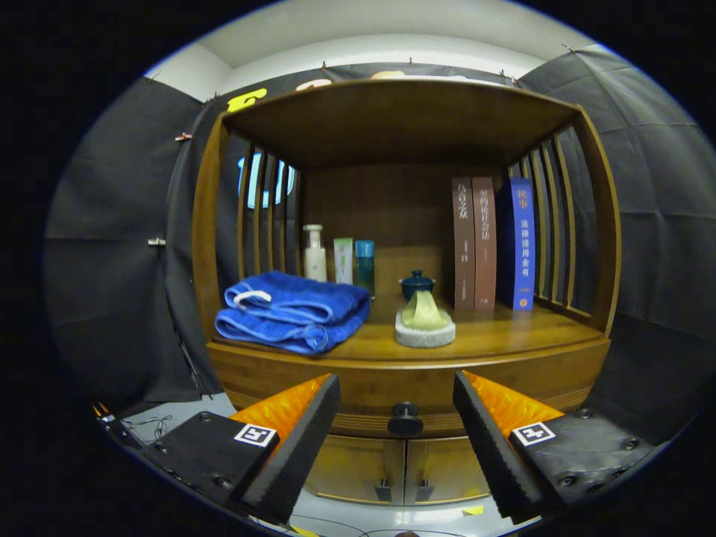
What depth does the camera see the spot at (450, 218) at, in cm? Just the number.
53.6
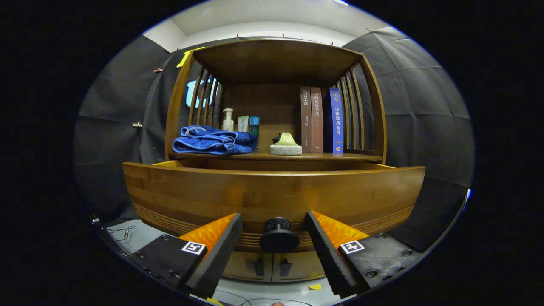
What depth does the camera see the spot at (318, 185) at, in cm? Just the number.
13.5
